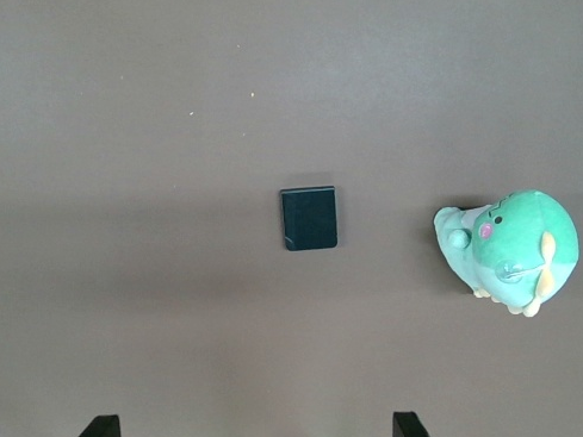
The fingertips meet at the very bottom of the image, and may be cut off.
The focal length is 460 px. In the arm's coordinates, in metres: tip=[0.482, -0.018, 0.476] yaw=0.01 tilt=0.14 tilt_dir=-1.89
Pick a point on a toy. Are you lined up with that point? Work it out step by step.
Toy: pixel (514, 247)
Where the gripper would land: (292, 211)
Error right in the picture ≈ 0.228 m
Error up in the picture ≈ -0.011 m
Picture right, in the arm's axes = (cos(yaw), sin(yaw)) = (cos(0.01), sin(0.01)) = (1.000, 0.010)
Picture up, in the arm's axes = (-sin(yaw), cos(yaw)) = (-0.010, 1.000)
Move = error right × picture right + error up × picture up = 0.228 × (1.000, 0.010) + (-0.011) × (-0.010, 1.000) = (0.228, -0.009) m
Target = tip + move = (0.482, -0.018) + (0.228, -0.009) = (0.710, -0.027) m
Distance to move = √(0.228² + (-0.009)²) = 0.228 m
Lined up (within 0.02 m)? 0.228 ≥ 0.02, so no
